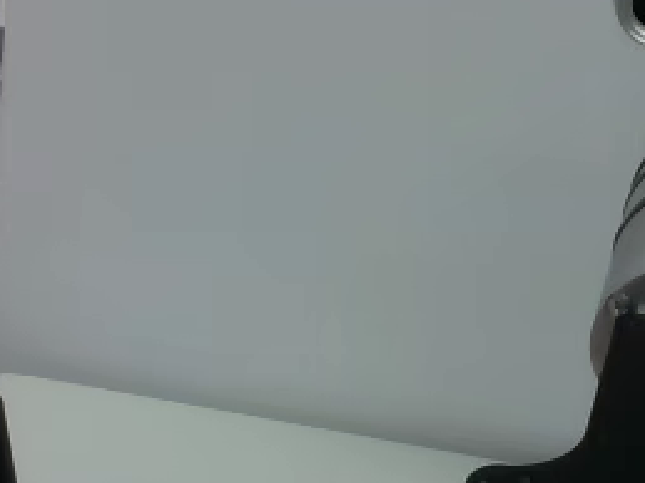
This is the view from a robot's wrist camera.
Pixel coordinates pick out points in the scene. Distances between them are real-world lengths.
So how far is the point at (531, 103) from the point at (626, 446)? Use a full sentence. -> A string stretched from the point at (531, 103) to the point at (626, 446) would measure 538 mm.
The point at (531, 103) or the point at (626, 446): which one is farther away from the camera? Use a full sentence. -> Of the pair the point at (531, 103) and the point at (626, 446), the one farther out is the point at (531, 103).
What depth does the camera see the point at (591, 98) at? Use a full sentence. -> The z-distance from the camera to the point at (591, 98) is 856 mm.
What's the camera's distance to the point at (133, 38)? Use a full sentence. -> Measured from the camera, the point at (133, 38) is 902 mm away.
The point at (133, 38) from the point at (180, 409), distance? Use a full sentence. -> From the point at (133, 38) to the point at (180, 409) it is 222 mm.
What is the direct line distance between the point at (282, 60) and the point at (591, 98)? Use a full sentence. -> In the real scene, the point at (282, 60) and the point at (591, 98) are separated by 176 mm, point to point.
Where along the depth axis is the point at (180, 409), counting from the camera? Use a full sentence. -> The estimated depth of the point at (180, 409) from the camera is 904 mm.
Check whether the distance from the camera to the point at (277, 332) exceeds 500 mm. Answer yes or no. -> Yes
